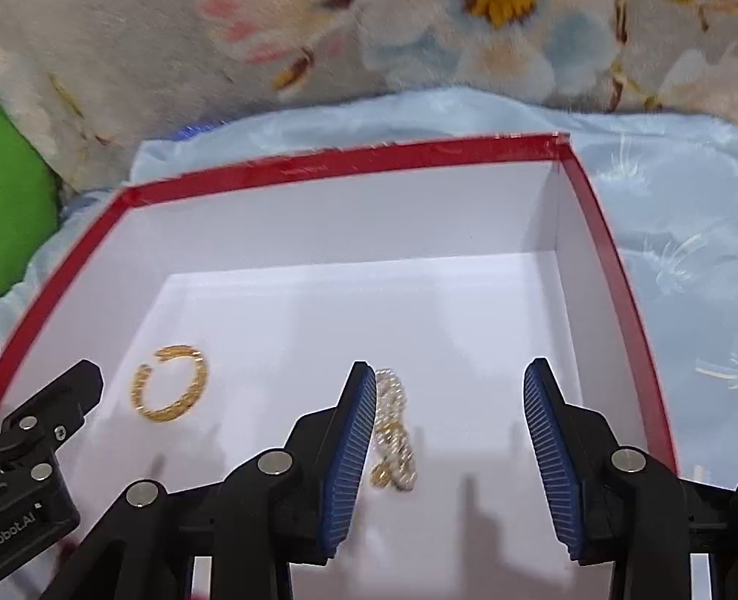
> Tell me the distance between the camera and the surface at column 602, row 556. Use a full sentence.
The estimated depth of the surface at column 602, row 556 from the camera is 0.058 m.
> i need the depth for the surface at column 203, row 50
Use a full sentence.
The distance between the lens and the surface at column 203, row 50 is 0.368 m.
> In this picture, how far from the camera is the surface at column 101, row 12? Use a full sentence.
The surface at column 101, row 12 is at a depth of 0.330 m.
